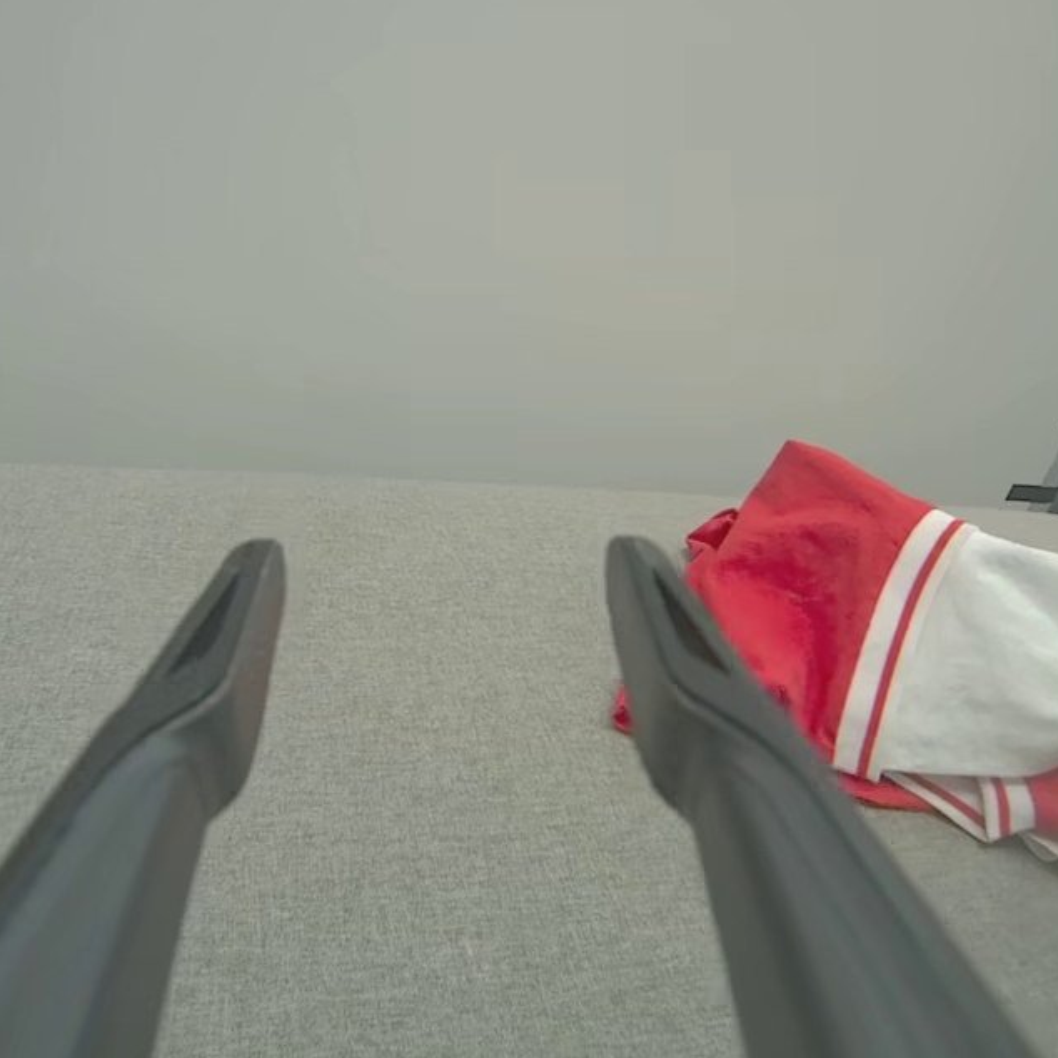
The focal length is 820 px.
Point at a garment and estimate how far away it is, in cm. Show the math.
Position in the image: (948, 648)
Edge pixels: (886, 804), (997, 540)
Size in pixels = √((997 − 886)² + (804 − 540)²) = 286 px
Physical size ≈ 10.7 cm
Distance = focal length × physical size ÷ size in pixels = 820 × 10.7 ÷ 286 = 30.7 cm
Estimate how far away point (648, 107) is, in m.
0.633
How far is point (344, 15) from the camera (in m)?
0.579
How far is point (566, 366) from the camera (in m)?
0.731
